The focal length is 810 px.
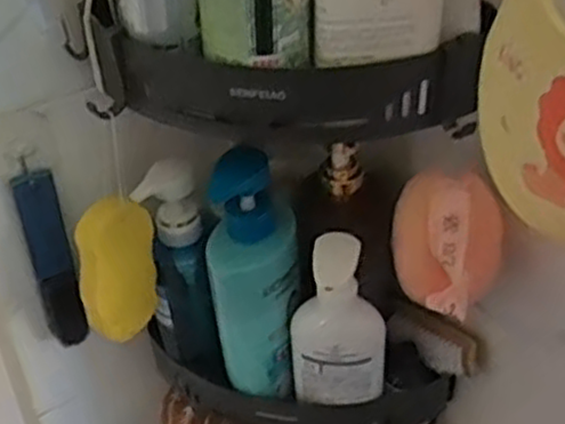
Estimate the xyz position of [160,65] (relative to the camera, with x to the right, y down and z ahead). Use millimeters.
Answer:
(-80, -95, 527)

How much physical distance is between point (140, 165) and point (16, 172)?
107 millimetres

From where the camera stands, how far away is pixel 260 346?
0.650 meters

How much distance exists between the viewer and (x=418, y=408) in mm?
705

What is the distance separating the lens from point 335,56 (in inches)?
19.34

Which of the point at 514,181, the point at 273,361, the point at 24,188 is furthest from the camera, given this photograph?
the point at 273,361

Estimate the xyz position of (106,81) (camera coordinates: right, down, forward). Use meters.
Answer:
(-0.123, -0.091, 0.564)

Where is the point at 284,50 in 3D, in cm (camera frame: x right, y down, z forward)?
(0.1, -9.7, 48.9)

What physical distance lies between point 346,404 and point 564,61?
41.5cm

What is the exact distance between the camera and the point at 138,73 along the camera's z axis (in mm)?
535

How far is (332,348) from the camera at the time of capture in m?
0.618

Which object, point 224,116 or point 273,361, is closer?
point 224,116

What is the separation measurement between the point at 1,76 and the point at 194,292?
231 mm

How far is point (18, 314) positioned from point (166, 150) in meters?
0.187

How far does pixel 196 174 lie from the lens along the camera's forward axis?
62.1 cm

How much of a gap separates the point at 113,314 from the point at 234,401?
0.477 feet

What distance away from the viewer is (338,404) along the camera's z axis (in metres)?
0.669

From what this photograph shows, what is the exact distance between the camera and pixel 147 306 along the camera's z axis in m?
0.629

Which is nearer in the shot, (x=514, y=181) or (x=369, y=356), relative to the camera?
(x=514, y=181)

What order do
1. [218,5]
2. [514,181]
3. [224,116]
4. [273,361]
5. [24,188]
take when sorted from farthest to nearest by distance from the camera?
[273,361] > [24,188] > [224,116] > [218,5] > [514,181]

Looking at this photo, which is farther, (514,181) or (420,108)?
(420,108)

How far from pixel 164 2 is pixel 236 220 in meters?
0.163

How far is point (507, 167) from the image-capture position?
1.255 feet
